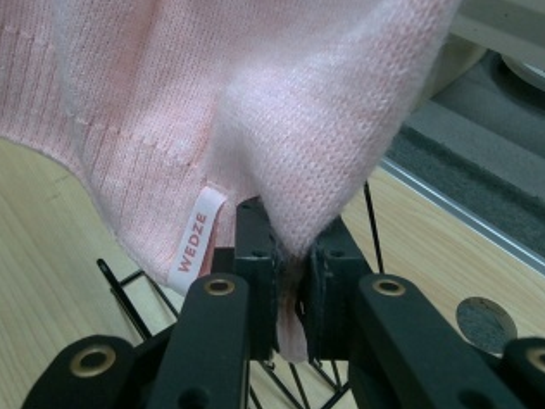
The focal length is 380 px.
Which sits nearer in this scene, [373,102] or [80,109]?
[373,102]

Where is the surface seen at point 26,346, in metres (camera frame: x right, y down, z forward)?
(-0.202, 0.117, 0.294)

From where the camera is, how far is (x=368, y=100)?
0.277ft

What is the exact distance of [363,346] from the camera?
74 mm

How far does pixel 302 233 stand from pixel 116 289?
0.948 feet

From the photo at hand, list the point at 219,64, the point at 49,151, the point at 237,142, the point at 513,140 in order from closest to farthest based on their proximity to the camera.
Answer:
the point at 237,142 < the point at 219,64 < the point at 49,151 < the point at 513,140

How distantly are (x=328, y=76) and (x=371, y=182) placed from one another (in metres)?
0.355

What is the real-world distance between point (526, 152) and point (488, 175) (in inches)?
8.07

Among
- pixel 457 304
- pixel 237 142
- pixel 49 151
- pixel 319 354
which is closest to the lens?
pixel 319 354

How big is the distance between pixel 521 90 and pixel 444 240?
5.087 ft

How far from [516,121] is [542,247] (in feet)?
1.882

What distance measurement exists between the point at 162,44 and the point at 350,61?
0.078 m

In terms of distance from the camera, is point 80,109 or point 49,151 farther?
point 49,151

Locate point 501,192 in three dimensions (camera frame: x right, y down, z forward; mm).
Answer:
(729, -38, 1236)

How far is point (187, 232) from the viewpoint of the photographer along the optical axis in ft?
0.465

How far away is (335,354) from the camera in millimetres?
83

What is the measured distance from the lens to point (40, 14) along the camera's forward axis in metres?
0.124

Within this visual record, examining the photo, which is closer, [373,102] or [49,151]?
[373,102]

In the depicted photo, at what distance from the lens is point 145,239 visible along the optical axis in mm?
153

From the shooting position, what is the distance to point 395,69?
3.22 inches

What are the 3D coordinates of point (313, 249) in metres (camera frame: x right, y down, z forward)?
(0.009, 0.010, 0.088)

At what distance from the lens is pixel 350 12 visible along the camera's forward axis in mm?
95

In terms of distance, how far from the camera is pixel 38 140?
0.508 feet
